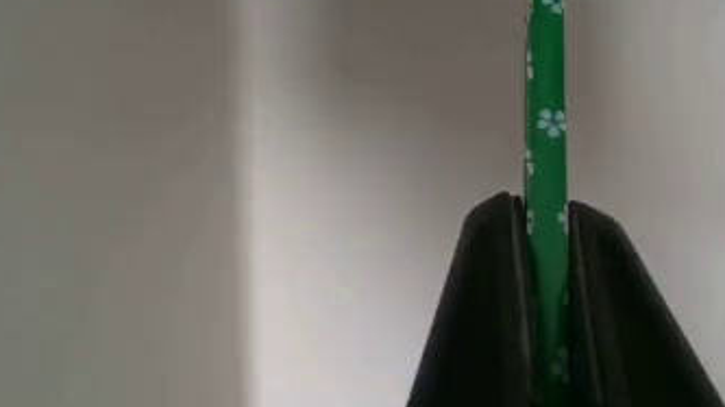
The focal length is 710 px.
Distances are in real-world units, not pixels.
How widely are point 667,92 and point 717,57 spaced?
17 mm

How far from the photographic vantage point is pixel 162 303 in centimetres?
19.3

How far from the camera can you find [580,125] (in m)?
0.206

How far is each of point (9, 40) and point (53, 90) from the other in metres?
0.014

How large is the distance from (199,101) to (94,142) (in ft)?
0.149

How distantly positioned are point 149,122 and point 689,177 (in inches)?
5.87

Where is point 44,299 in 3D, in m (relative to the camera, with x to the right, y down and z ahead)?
(-0.061, 0.019, 0.152)

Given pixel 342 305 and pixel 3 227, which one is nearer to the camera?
pixel 3 227

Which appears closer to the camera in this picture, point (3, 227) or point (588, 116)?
point (3, 227)

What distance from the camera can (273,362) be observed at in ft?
0.801

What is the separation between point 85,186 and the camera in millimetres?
164

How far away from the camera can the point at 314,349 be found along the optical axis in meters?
0.239

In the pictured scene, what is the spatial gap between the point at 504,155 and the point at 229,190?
0.273 ft

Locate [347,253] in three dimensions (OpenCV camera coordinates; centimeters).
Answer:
(-0.4, 1.6, 22.7)

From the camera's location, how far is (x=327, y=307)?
0.234m

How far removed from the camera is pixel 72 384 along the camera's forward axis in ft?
0.528

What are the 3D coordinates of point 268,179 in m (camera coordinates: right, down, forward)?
(-0.028, -0.007, 0.231)

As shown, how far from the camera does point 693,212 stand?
20.1 cm

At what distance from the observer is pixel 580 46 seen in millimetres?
203

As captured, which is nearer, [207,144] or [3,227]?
[3,227]

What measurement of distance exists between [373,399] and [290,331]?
1.39 inches
